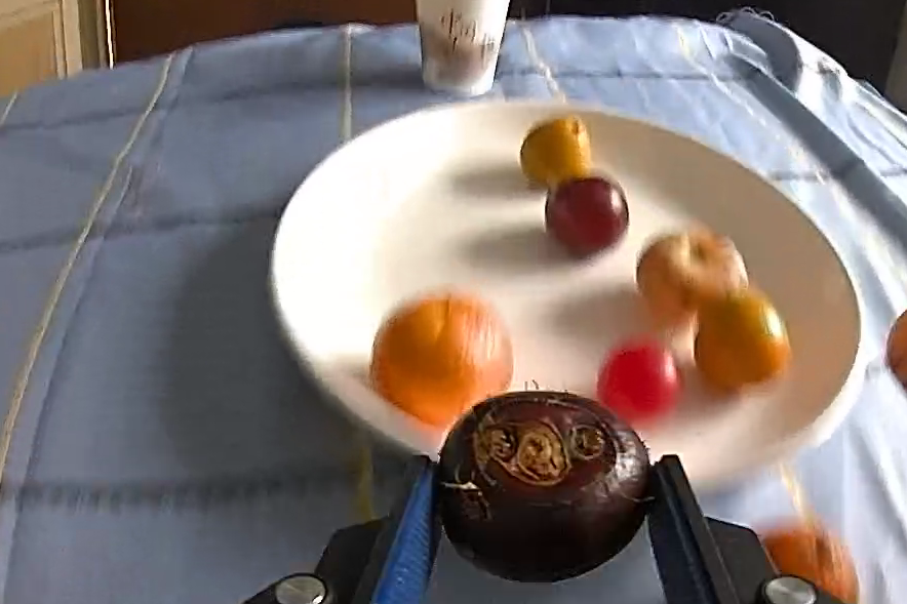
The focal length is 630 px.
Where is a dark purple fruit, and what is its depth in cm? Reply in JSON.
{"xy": [545, 487], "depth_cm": 10.8}
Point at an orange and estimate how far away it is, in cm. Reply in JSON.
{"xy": [442, 357], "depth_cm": 19.3}
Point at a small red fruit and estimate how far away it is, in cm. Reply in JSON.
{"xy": [637, 377], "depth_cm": 21.5}
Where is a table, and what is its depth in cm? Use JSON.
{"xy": [71, 218], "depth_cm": 28.9}
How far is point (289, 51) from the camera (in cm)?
46.0
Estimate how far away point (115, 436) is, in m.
0.201
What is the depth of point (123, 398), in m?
0.214
